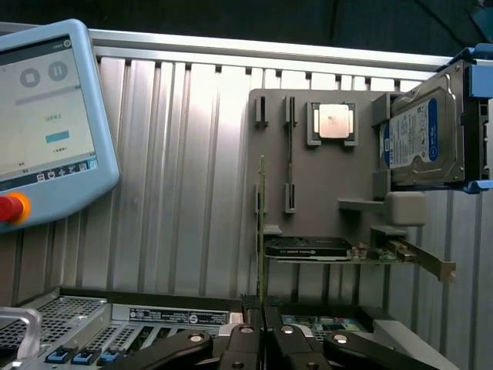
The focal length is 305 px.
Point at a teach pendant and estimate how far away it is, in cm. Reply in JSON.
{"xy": [46, 115], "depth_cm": 35.7}
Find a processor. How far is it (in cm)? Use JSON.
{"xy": [334, 122], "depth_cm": 37.5}
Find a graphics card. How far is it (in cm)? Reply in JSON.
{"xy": [308, 247], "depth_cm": 31.2}
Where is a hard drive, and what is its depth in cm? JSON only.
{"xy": [420, 134], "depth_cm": 29.6}
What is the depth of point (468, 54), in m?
0.243
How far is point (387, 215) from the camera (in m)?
0.258
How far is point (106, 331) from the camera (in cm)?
33.7
